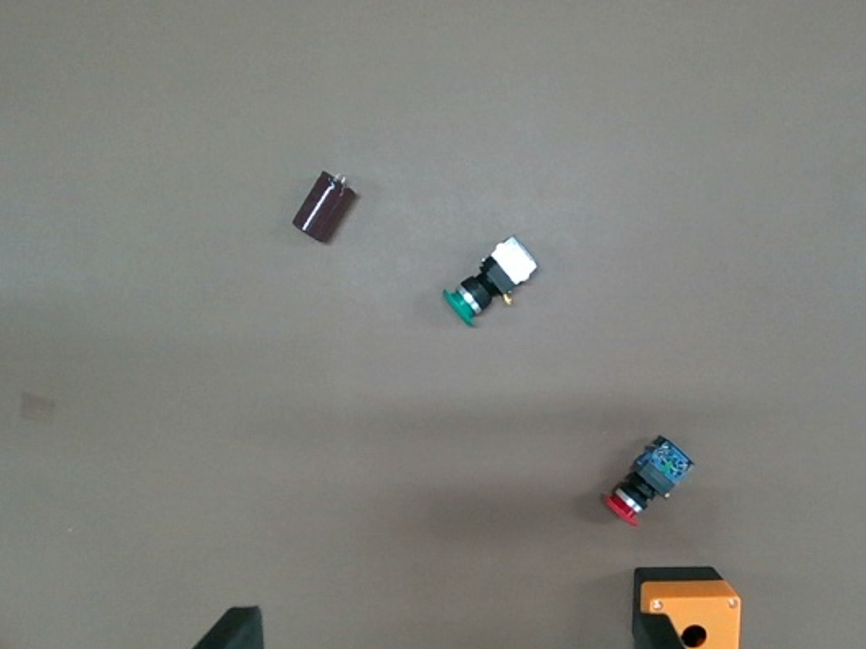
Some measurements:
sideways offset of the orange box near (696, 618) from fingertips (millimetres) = right 184
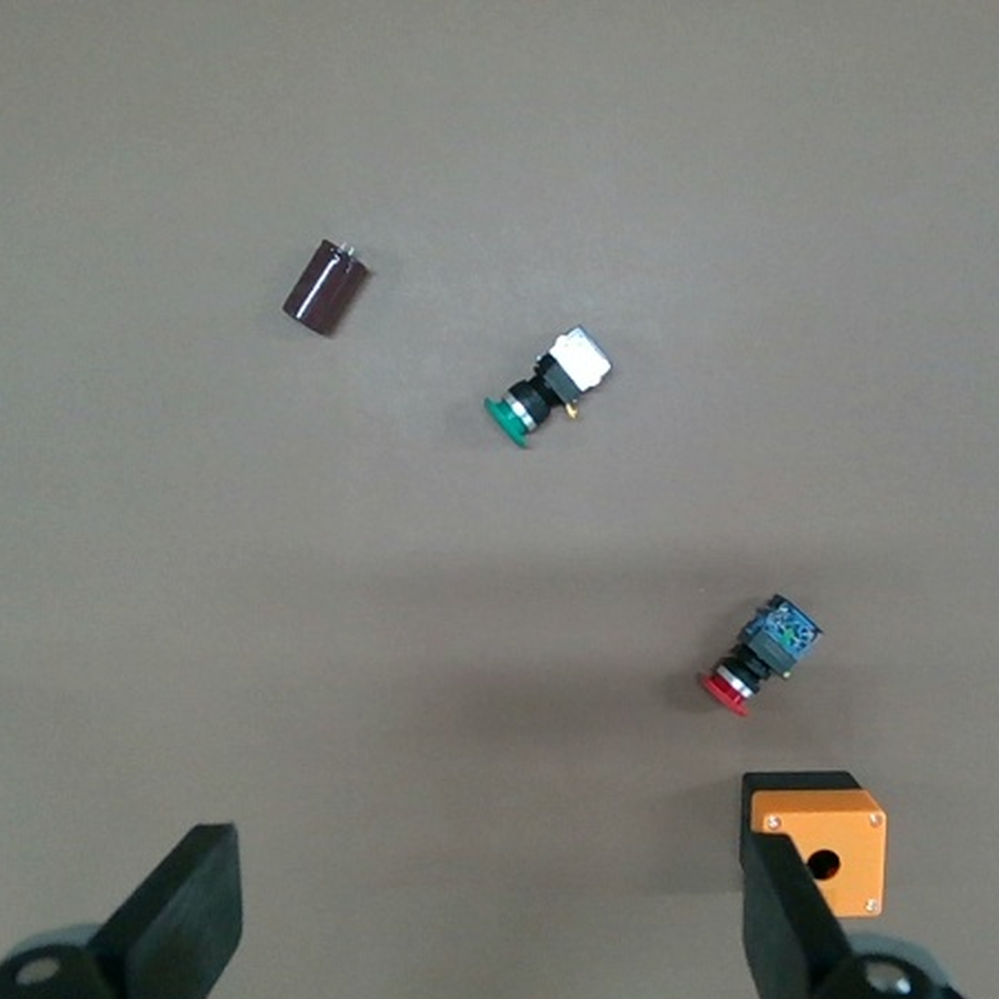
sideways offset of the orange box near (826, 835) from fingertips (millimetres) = right 183
